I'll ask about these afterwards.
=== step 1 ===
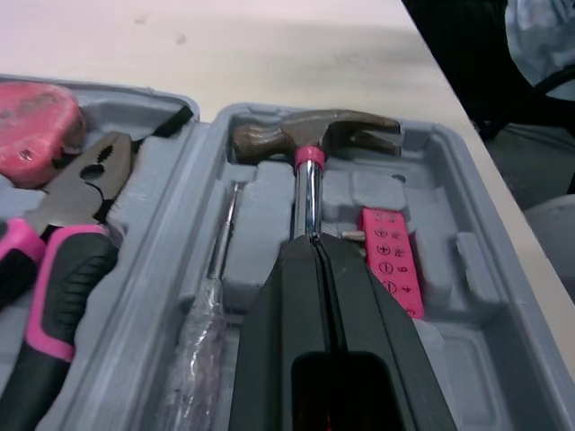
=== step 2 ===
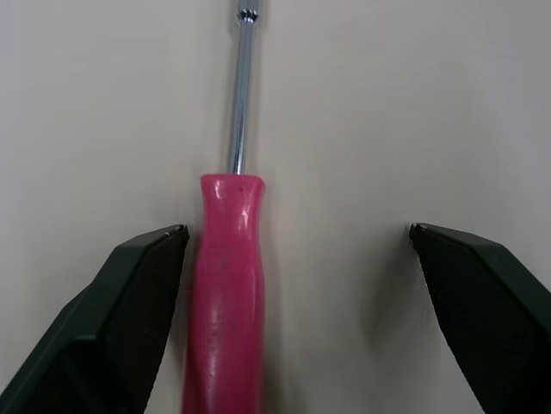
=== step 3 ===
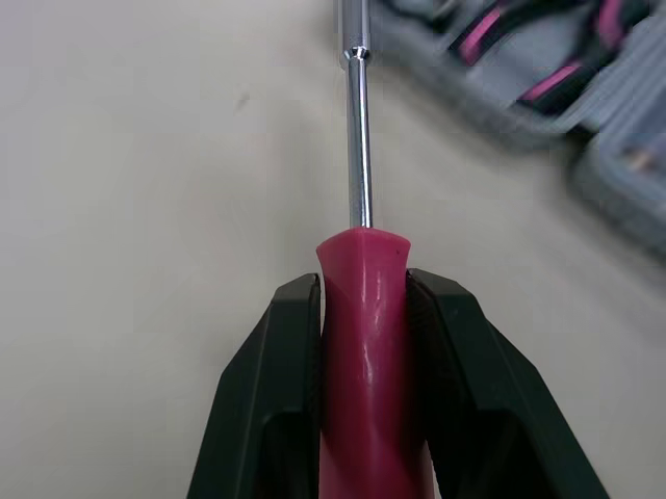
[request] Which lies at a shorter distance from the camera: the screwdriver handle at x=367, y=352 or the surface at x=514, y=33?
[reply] screwdriver handle at x=367, y=352
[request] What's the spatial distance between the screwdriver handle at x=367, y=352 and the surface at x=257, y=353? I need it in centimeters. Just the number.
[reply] 2.0
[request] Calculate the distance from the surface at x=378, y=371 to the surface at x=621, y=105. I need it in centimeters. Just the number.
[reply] 16.1
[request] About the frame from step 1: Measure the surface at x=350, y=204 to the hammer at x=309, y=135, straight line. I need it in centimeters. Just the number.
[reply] 3.9
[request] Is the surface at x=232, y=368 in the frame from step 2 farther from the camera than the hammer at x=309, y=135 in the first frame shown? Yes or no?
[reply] no
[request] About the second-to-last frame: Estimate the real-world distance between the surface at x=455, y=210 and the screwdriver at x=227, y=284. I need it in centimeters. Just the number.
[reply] 7.3
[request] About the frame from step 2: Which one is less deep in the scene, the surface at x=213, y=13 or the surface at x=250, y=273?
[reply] surface at x=250, y=273
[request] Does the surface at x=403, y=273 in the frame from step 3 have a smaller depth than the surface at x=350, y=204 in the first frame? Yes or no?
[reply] yes
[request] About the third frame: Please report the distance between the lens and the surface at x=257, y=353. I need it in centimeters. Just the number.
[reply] 6.8
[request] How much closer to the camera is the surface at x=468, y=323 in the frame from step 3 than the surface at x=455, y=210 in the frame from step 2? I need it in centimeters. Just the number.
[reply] 3.6
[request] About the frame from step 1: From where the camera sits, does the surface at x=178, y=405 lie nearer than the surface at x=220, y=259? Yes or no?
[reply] yes
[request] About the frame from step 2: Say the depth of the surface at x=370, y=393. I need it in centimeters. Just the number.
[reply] 9.4
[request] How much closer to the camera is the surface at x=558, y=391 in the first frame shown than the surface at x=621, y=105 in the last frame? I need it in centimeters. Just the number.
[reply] 7.3
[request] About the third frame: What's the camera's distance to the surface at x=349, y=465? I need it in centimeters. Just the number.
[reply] 7.0
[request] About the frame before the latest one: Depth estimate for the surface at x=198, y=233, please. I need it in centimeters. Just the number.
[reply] 10.5
